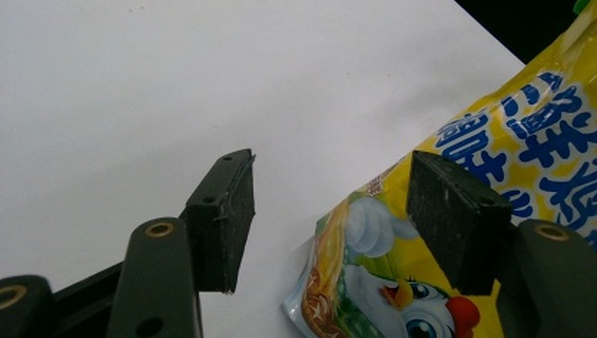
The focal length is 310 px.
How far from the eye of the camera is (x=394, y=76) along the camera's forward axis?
0.340 meters

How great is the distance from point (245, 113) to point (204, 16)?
0.109 m

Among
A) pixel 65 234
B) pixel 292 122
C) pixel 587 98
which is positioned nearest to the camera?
pixel 587 98

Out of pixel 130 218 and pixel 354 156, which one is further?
pixel 354 156

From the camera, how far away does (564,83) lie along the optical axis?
9.4 centimetres

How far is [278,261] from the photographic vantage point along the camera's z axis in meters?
0.189

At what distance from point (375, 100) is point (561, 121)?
22.0 cm

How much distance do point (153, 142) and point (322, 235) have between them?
0.121 m

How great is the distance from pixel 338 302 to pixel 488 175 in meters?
0.083

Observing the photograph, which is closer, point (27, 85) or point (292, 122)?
point (27, 85)

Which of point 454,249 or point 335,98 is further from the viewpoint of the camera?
point 335,98

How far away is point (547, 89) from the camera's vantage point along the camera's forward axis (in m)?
0.100

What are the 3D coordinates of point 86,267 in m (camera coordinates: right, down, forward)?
(-0.103, 0.048, 0.149)

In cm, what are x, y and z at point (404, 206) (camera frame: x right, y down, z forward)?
(4.3, 1.5, 12.5)

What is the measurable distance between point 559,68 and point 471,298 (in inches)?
3.25

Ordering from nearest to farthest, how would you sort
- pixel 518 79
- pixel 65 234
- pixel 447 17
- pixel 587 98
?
pixel 587 98
pixel 518 79
pixel 65 234
pixel 447 17

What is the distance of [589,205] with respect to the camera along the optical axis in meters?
0.087

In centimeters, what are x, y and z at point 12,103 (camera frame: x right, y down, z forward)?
(-16.3, -3.7, 17.6)

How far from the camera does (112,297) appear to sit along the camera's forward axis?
0.065 metres

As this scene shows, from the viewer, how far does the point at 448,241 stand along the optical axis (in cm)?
7.8

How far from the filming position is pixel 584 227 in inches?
3.44

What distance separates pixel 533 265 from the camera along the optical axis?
0.058 meters

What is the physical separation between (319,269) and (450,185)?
0.312 feet
